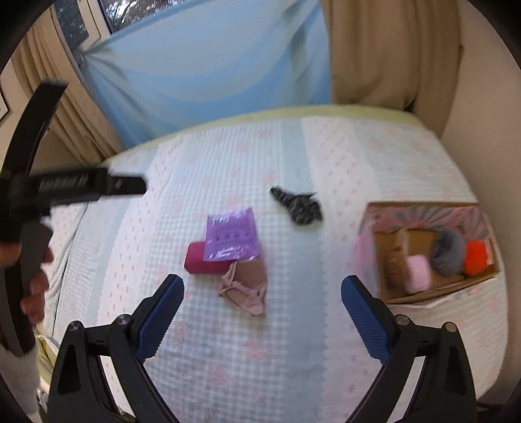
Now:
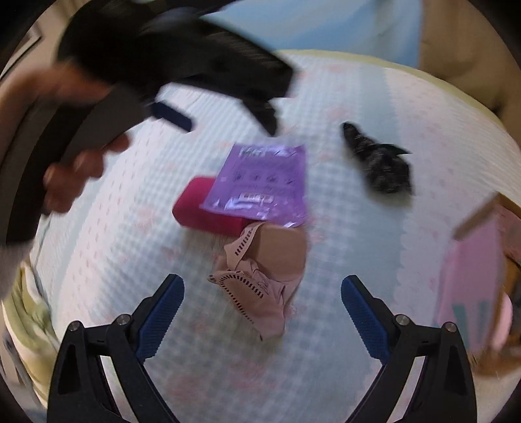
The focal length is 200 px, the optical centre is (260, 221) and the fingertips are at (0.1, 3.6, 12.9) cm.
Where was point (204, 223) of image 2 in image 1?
[206, 269]
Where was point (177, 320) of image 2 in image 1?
[203, 330]
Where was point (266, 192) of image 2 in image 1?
[236, 243]
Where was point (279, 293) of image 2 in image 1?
[257, 294]
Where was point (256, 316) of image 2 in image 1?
[247, 307]
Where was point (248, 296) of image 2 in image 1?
[240, 298]
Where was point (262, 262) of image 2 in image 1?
[243, 281]
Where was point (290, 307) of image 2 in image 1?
[265, 301]
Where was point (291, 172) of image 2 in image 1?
[246, 228]
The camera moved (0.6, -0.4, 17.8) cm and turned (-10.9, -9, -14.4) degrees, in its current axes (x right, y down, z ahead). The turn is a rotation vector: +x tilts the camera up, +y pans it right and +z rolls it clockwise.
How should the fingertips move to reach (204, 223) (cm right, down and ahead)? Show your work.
Match in image 1: (206, 269)
Lens distortion: too large to triangulate
Depth ≈ 22.0 cm
Right of the camera = (x - centre x) · depth / focal length = (204 - 260) · 22.0 / 200 = -6.2 cm
Down from the camera = (y - centre y) · depth / focal length = (223 - 221) · 22.0 / 200 = 0.2 cm
Offset = (right, down, depth) - fingertips = (-6.2, 0.2, 22.0) - (0.1, 3.6, 12.9) = (-6.3, -3.4, 9.1) cm
Between the fingers? no
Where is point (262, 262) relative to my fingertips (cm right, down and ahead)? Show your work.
Match in image 1: (243, 281)
Lens distortion: too large to triangulate
Depth ≈ 19.8 cm
Right of the camera = (x - centre x) · depth / focal length = (262 - 260) · 19.8 / 200 = 0.2 cm
Down from the camera = (y - centre y) · depth / focal length = (262 - 221) · 19.8 / 200 = 4.1 cm
Offset = (right, down, depth) - fingertips = (0.2, 4.1, 19.8) - (0.1, 3.6, 12.9) = (0.1, 0.5, 6.9) cm
Between the fingers? no
